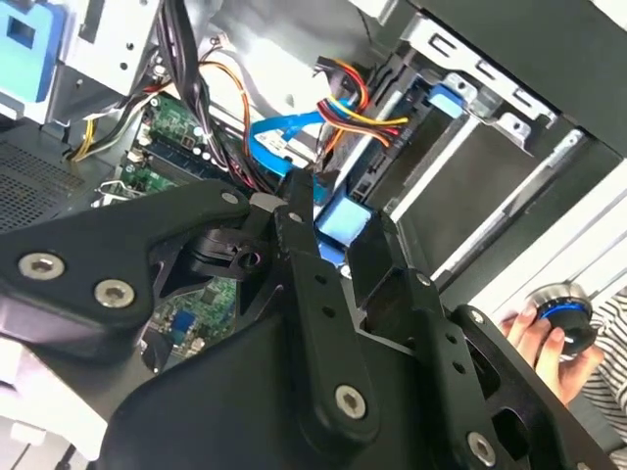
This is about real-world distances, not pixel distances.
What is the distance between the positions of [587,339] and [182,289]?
45.4cm

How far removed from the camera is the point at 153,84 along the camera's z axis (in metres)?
0.31

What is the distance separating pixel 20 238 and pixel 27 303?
0.046 ft

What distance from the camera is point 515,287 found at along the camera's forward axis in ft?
1.44

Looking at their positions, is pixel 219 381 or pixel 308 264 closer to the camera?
pixel 219 381

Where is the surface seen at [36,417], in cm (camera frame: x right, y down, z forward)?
(-4.6, 3.1, 6.4)

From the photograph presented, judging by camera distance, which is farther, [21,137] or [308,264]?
[21,137]

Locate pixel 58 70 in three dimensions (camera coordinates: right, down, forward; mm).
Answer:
(-124, -80, 188)

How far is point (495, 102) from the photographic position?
0.19 meters

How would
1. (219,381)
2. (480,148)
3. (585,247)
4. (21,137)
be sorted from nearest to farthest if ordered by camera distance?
(219,381) → (480,148) → (21,137) → (585,247)

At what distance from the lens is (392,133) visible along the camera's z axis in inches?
7.76

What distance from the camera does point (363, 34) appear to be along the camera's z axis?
12.36 inches

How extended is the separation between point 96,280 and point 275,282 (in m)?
0.04

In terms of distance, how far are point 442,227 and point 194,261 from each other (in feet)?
0.74

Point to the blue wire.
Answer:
(256, 145)

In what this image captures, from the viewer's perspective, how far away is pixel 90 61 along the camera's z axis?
182 millimetres

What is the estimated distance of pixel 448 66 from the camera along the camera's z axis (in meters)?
0.17

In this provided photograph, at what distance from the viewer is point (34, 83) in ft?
0.59
